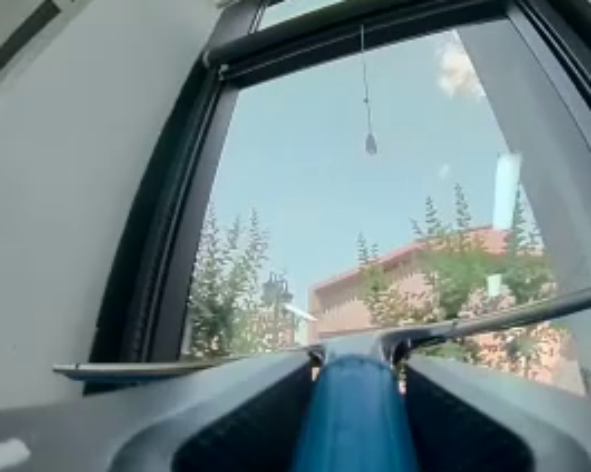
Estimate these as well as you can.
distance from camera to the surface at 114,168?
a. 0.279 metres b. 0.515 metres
b.

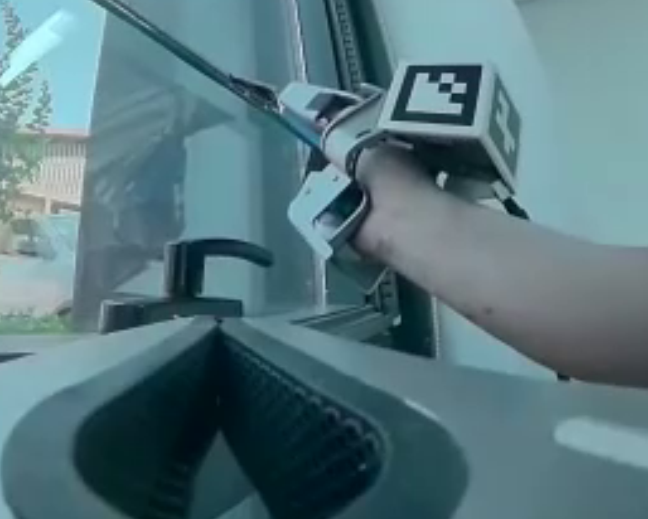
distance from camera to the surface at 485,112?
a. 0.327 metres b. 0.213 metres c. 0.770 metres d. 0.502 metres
b.

